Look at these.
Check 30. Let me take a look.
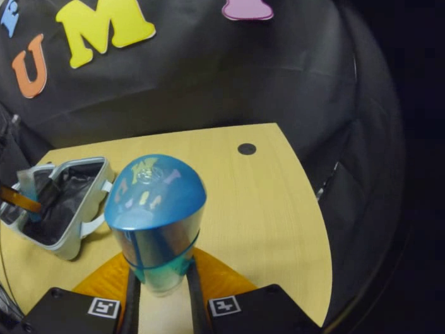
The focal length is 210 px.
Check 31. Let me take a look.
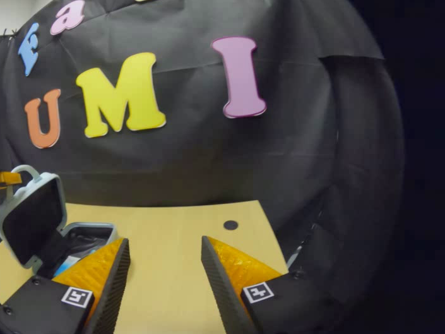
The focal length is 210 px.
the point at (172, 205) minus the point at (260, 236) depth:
18.4 centimeters
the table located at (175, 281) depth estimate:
48.3 centimeters
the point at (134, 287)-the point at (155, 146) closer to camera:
the point at (134, 287)
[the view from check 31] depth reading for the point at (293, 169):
82.9 centimeters
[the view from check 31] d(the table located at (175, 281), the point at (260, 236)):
32.4 centimeters
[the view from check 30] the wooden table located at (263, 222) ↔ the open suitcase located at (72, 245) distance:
41.5 centimeters
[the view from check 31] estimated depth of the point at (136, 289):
43.6 centimeters
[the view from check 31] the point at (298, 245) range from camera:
101.4 centimeters
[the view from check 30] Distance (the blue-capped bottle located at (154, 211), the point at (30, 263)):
58.6 centimeters
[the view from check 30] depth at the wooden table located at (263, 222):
42.3 centimeters
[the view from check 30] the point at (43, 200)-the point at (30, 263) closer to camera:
the point at (30, 263)
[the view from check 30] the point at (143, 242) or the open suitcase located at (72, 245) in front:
the point at (143, 242)
